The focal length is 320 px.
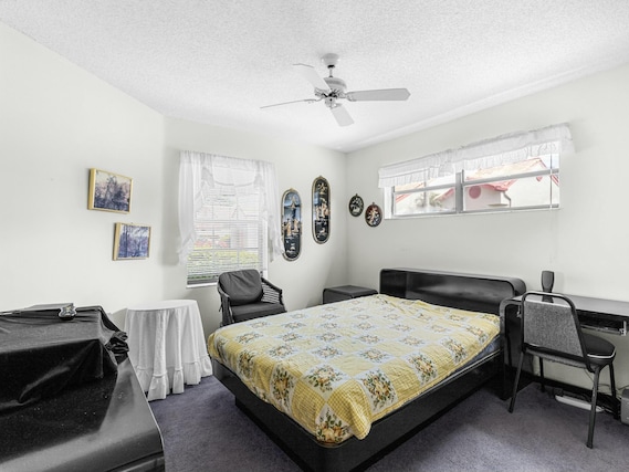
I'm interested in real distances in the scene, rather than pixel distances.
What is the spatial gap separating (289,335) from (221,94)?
2424mm

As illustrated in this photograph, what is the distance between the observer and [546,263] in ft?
9.90

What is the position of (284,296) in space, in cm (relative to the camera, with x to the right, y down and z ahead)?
(-43, 89, 465)

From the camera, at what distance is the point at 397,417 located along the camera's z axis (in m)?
1.89

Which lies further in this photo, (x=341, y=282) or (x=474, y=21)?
(x=341, y=282)

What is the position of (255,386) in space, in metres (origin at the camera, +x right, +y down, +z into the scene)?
(-0.38, 0.99, 2.09)

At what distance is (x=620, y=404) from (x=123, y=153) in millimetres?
4832

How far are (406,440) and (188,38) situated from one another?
3.22 meters

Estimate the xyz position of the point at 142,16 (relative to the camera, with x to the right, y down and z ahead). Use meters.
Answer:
(-1.11, -1.42, 2.08)

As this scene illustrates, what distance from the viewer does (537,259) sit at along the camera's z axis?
3.08m

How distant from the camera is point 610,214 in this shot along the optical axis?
8.62 ft

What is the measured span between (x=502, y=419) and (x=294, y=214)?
3.41 metres

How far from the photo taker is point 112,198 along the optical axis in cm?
308

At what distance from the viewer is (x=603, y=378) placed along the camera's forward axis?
2612mm

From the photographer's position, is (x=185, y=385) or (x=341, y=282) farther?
(x=341, y=282)

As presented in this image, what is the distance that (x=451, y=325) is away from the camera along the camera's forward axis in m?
2.79

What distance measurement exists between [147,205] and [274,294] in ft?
5.92

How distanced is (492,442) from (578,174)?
2.43 meters

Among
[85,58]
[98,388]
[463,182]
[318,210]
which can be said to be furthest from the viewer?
[318,210]

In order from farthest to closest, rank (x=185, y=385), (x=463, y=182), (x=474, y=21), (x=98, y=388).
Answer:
(x=463, y=182)
(x=185, y=385)
(x=474, y=21)
(x=98, y=388)

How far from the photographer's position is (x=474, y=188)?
372 centimetres

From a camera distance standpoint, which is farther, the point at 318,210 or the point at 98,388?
the point at 318,210

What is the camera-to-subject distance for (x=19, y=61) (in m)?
2.33
